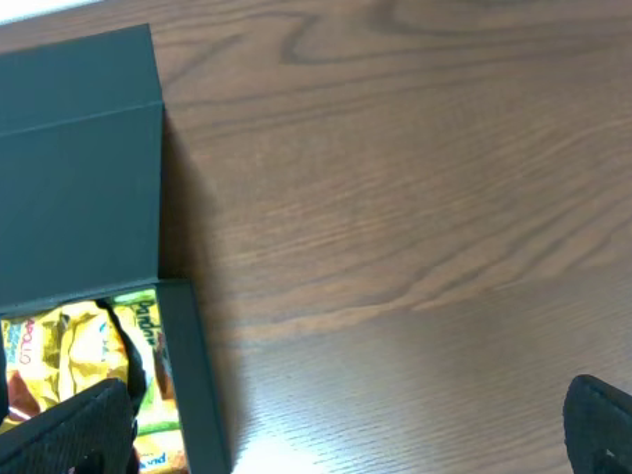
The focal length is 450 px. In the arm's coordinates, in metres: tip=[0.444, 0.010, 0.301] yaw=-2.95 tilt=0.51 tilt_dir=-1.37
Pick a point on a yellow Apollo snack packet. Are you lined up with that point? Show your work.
Yellow Apollo snack packet: at (32, 333)
Where the gripper would land: (343, 314)
Error right in the picture ≈ -0.258 m
Error up in the picture ≈ -0.016 m
Picture right, in the arm's axes = (cos(yaw), sin(yaw)) = (cos(-2.95), sin(-2.95)) = (-0.982, -0.190)
Picture up, in the arm's axes = (-sin(yaw), cos(yaw)) = (0.190, -0.982)
Move = error right × picture right + error up × picture up = -0.258 × (-0.982, -0.190) + (-0.016) × (0.190, -0.982) = (0.250, 0.065) m
Goal = tip + move = (0.444, 0.010) + (0.250, 0.065) = (0.694, 0.075) m
Length of the move = √(0.250² + 0.065²) = 0.258 m
Lined up (within 0.02 m)? 0.258 ≥ 0.02, so no
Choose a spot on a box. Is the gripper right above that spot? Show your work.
Box: at (42, 233)
Where the gripper would land: (343, 314)
Error right in the picture ≈ -0.239 m
Error up in the picture ≈ 0.065 m
Picture right, in the arm's axes = (cos(yaw), sin(yaw)) = (cos(-2.95), sin(-2.95)) = (-0.982, -0.190)
Picture up, in the arm's axes = (-sin(yaw), cos(yaw)) = (0.190, -0.982)
Move = error right × picture right + error up × picture up = -0.239 × (-0.982, -0.190) + 0.065 × (0.190, -0.982) = (0.247, -0.018) m
Goal = tip + move = (0.444, 0.010) + (0.247, -0.018) = (0.691, -0.008) m
Length of the move = √(0.247² + (-0.018)²) = 0.248 m
Lined up (within 0.02 m)? 0.248 ≥ 0.02, so no
